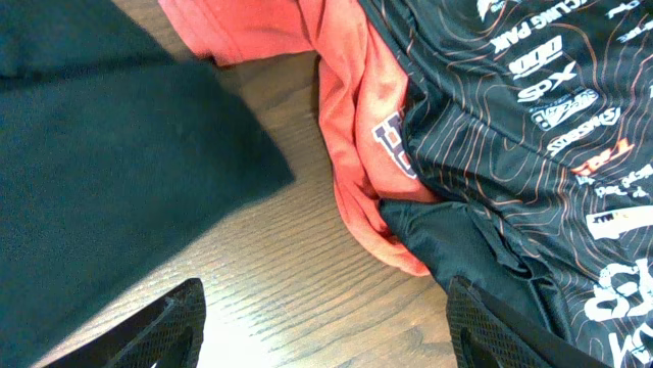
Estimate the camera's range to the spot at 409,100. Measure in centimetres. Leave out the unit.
26.4
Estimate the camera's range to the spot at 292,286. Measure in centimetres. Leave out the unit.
24.0
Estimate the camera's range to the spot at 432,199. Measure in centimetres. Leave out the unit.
24.2
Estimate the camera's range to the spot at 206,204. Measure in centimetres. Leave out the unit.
23.1
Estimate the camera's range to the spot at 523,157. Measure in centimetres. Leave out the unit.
28.4
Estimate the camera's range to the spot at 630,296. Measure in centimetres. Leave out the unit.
30.0
